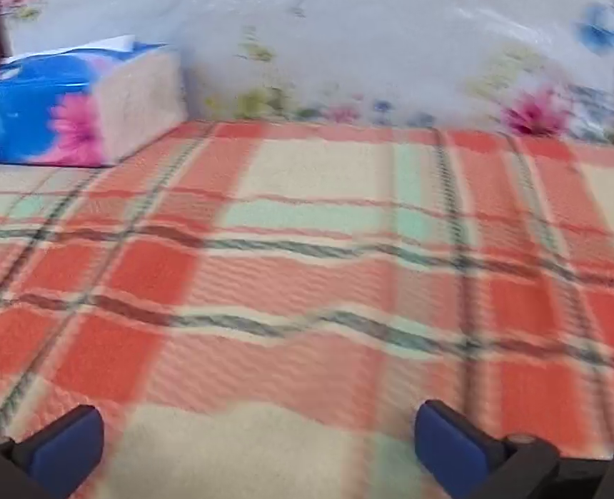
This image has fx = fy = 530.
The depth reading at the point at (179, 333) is 18.7 centimetres.
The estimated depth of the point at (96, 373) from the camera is 17.0 centimetres.
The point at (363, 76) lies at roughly 36.6 centimetres from the camera.
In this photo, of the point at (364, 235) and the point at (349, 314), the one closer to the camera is the point at (349, 314).
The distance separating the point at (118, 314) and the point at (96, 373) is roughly 3.1 centimetres.
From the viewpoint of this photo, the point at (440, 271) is 21.6 centimetres away.
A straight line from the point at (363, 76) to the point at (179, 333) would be 25.3 centimetres long.
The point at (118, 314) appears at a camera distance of 19.5 centimetres.
